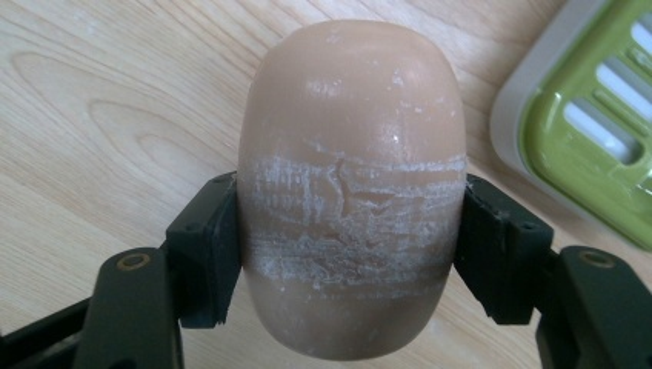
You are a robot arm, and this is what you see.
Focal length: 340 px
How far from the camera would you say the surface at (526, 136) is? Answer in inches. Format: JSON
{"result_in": 4.4}
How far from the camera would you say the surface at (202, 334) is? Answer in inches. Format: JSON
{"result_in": 6.6}
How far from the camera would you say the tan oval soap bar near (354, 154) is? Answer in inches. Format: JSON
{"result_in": 2.6}
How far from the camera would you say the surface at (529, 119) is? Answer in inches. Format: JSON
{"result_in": 4.3}
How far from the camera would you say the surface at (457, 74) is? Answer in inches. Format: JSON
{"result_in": 5.2}
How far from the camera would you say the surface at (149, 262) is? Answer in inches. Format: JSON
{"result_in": 2.6}
